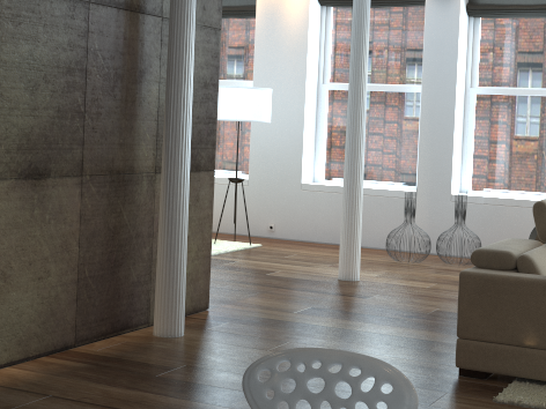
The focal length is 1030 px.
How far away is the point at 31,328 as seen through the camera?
567cm

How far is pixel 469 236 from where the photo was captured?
1101cm

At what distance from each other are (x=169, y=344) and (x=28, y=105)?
1701mm

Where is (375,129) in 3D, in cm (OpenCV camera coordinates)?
(118, -86, 1178)

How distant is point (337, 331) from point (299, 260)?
3.42 metres

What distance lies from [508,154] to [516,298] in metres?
5.79

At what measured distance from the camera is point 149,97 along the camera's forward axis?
6.51m

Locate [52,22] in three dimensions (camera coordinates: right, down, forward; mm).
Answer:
(-1208, -999, 5601)

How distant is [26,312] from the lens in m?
5.62

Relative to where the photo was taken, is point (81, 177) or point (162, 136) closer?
point (81, 177)

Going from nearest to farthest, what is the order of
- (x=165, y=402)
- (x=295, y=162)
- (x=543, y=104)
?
(x=165, y=402)
(x=543, y=104)
(x=295, y=162)

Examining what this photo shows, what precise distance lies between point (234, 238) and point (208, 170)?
4703 mm

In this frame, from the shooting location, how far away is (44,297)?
575 centimetres

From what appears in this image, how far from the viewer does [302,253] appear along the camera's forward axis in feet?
35.5

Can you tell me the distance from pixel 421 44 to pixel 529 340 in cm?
650

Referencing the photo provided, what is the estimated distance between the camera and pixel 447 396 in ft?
17.4

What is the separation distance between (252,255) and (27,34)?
5.34 metres

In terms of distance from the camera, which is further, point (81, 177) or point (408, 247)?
point (408, 247)

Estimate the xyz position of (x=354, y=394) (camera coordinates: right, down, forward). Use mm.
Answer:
(183, 425, 2323)

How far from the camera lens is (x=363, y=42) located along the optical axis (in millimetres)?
8907

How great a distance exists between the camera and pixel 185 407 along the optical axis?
491 cm

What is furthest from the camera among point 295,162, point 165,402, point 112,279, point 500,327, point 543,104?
point 295,162
